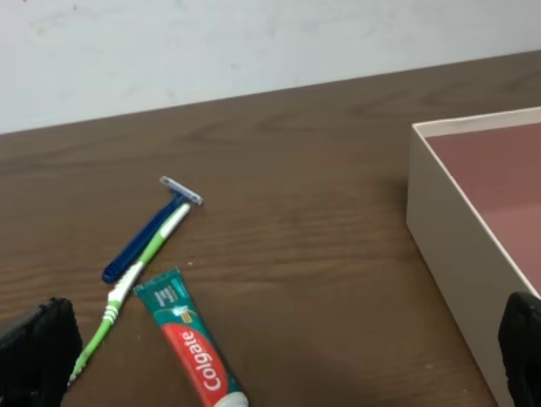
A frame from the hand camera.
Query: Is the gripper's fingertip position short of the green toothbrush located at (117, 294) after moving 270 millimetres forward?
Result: no
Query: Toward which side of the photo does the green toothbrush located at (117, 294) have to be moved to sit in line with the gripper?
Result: right
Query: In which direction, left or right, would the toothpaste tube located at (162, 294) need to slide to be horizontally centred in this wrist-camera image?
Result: right
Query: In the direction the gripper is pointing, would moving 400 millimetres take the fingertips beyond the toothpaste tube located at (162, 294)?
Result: yes
